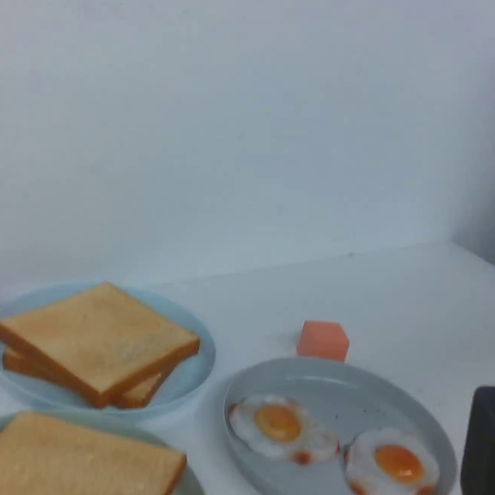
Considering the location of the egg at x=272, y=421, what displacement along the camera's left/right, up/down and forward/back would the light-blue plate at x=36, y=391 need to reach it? Right: 18.0 centimeters, then down: 2.8 centimeters, then forward: 2.2 centimeters
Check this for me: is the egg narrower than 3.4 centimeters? No
